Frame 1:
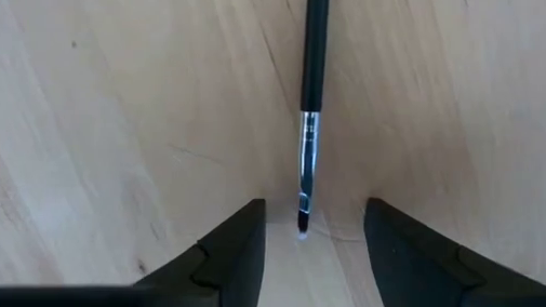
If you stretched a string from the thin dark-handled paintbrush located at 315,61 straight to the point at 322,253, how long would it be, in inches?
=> The distance is about 2.2 inches.
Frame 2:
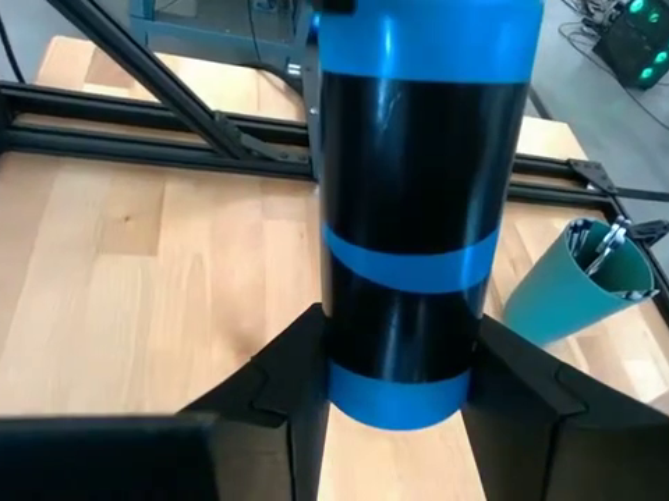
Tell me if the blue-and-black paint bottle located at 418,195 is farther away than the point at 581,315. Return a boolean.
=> False
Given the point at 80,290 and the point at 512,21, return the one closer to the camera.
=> The point at 512,21 sits closer.
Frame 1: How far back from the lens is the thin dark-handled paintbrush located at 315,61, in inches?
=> Its depth is about 3.4 inches.
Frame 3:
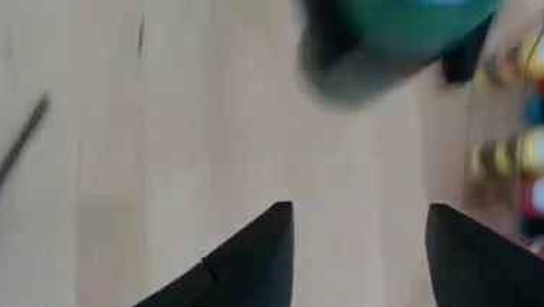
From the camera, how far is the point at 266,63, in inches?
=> The depth is 15.7 inches.
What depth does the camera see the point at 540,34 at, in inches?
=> Roughly 14.6 inches from the viewpoint.
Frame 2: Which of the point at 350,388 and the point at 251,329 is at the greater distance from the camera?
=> Farther: the point at 251,329
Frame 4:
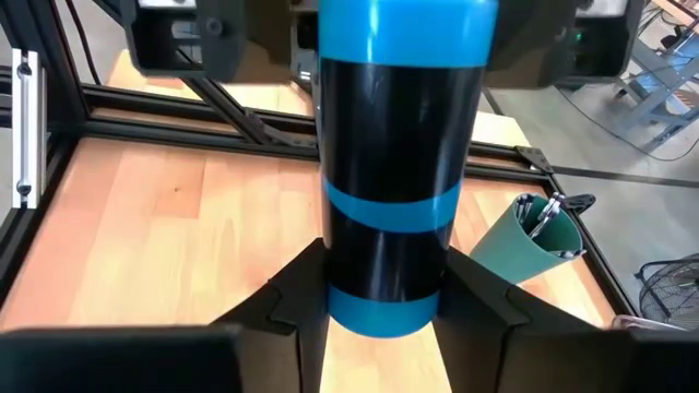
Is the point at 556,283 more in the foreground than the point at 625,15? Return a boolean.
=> False
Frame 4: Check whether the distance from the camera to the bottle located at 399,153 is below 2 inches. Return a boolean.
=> False
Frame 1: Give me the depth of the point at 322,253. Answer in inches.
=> It's roughly 4.0 inches from the lens.
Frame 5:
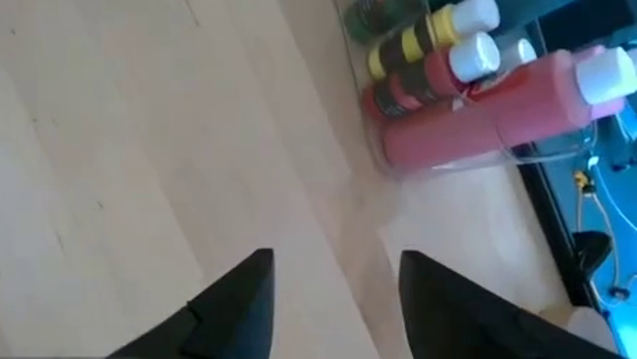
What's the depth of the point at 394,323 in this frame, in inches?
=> Somewhere near 13.2 inches.
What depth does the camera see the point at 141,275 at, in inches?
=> The camera is 9.0 inches from the point at 141,275.
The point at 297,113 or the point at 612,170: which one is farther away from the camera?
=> That would be the point at 612,170.
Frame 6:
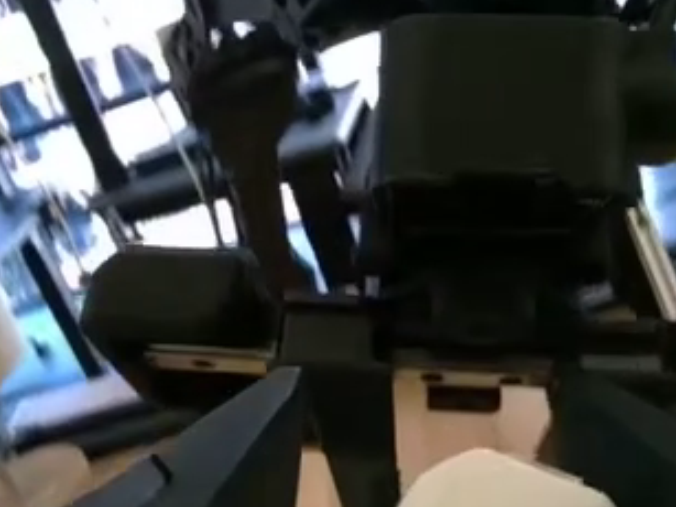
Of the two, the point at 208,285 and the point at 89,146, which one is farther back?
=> Probably the point at 89,146.
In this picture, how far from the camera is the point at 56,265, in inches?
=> Somewhere near 89.5 inches.
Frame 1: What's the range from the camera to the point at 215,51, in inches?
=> 3.6 inches from the camera.
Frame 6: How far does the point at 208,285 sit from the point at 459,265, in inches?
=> roughly 2.4 inches
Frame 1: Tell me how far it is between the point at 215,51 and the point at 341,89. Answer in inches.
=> Roughly 1.3 inches.
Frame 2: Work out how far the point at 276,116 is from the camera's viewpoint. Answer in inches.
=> Depth: 21.8 inches.
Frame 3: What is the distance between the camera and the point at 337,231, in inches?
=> Roughly 15.4 inches.
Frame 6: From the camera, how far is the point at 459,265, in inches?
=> About 6.8 inches from the camera.
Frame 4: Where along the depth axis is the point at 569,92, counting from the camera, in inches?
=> Maybe 125.1 inches.
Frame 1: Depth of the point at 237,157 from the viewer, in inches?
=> 3.8 inches or so.
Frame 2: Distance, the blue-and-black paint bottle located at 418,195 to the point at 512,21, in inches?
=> Straight line: 1.1 inches.
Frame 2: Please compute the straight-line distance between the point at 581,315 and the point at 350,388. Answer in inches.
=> approx 14.3 inches
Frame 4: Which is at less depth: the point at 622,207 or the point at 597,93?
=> Should be the point at 622,207.
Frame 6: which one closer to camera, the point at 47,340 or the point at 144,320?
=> That would be the point at 144,320.
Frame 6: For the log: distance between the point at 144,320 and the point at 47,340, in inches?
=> The distance is about 106.5 inches.
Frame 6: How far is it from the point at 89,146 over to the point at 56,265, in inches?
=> Somewhere around 46.4 inches.
